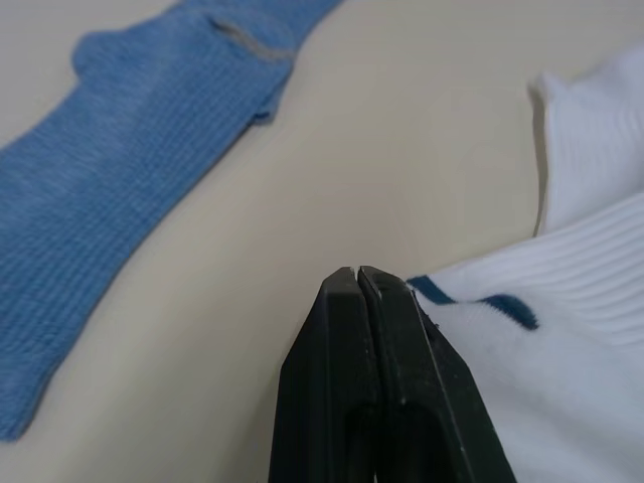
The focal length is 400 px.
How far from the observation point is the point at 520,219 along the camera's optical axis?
0.449 feet

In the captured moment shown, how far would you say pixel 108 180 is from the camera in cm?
13.0

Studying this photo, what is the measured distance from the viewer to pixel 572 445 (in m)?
0.088

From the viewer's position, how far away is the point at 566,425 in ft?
0.293

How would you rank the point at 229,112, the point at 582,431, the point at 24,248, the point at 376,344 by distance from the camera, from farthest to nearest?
the point at 229,112
the point at 24,248
the point at 582,431
the point at 376,344

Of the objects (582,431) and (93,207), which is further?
(93,207)

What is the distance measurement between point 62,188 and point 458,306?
12.7 cm

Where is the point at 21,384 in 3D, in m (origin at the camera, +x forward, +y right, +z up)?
(0.100, -0.076, -0.037)

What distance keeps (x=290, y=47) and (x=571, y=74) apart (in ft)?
0.434

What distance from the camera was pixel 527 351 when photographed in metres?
0.094

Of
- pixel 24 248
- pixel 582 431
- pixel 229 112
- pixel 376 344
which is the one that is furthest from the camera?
pixel 229 112

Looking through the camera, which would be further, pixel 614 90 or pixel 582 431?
pixel 614 90

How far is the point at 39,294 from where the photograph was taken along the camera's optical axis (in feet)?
0.360

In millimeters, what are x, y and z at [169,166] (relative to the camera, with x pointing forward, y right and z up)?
(136, -52, 25)

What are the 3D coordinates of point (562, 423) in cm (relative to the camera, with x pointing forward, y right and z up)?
(8.9, 5.5, -4.1)

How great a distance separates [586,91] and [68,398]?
22.8cm

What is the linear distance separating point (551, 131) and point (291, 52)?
115mm

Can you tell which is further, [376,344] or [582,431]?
[582,431]

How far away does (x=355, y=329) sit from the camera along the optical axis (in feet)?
0.217

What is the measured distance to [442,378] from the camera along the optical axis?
0.199ft

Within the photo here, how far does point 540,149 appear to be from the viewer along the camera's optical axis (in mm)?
159

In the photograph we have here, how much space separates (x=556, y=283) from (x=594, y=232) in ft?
0.093
